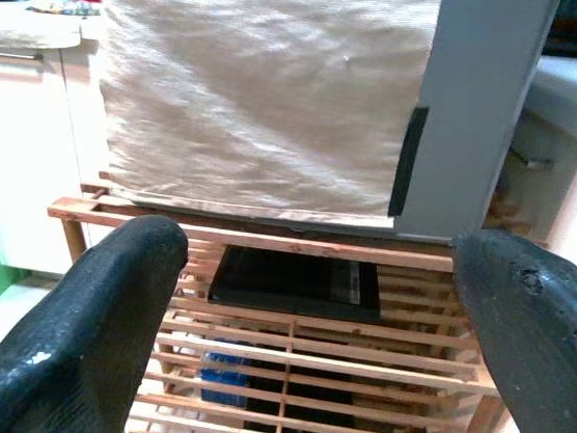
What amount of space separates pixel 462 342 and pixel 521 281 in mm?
555

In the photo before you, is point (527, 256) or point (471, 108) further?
point (471, 108)

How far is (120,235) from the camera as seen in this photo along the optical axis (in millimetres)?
82

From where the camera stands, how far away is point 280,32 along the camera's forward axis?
363mm

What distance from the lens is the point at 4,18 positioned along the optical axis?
865mm

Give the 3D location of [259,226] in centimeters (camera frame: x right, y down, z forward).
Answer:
(-3.2, 1.1, 46.9)

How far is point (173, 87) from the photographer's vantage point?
16.01 inches

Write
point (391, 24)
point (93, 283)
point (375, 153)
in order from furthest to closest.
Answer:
point (375, 153), point (391, 24), point (93, 283)

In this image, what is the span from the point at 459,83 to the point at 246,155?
0.21 metres

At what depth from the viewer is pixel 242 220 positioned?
464mm

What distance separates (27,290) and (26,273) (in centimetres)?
6.4

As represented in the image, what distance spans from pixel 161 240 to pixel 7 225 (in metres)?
1.27

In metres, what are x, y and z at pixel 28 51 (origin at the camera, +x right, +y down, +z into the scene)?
(-0.575, -0.365, 0.901)

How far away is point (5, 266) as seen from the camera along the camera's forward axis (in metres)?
1.20

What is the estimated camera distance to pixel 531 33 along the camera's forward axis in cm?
35.6

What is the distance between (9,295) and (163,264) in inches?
54.83

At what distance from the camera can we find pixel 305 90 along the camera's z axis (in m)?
0.39

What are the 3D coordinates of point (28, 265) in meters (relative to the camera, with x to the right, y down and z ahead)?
(-0.736, 0.137, 1.179)

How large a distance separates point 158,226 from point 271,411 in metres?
0.73

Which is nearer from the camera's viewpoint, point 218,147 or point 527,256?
point 527,256

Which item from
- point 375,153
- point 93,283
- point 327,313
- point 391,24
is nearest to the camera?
point 93,283

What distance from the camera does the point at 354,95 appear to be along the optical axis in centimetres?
38.2

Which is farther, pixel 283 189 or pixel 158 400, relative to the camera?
pixel 158 400
